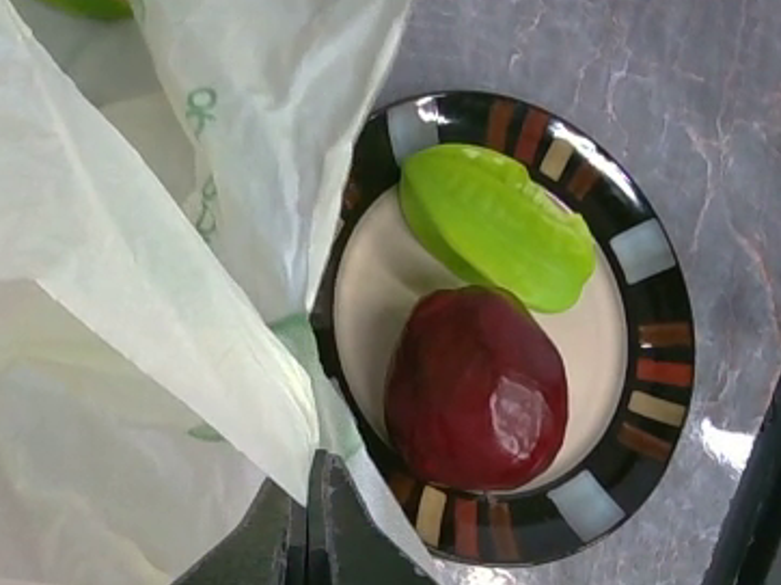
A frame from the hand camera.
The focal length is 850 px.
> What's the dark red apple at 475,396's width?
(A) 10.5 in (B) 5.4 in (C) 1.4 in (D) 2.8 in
(D)
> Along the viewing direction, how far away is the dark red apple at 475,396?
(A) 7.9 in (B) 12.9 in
(B)
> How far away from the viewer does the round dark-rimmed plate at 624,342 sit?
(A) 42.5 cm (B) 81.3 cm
(A)
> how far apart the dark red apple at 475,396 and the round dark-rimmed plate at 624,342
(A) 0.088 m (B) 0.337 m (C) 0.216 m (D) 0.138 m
(D)
